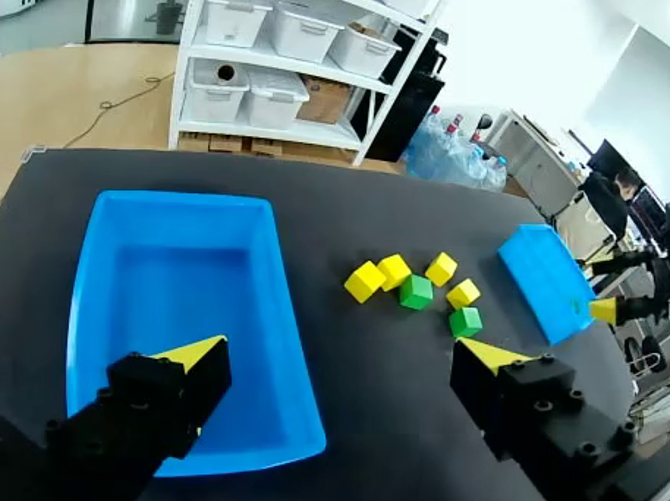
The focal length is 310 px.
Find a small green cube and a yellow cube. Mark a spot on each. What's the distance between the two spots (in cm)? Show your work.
Small green cube: at (415, 289), depth: about 35.4 cm
Yellow cube: at (365, 280), depth: about 33.1 cm
Offset in the image plane: about 6.4 cm
Depth offset = 35.4 - 33.1 = 2.3 cm
Straight-line distance = sqrt(offset in the image plane^2 + depth offset^2) = sqrt(6.4^2 + 2.3^2) = 6.8 cm
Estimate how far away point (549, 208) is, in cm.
239.0
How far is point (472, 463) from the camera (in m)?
0.247
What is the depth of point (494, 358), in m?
0.087
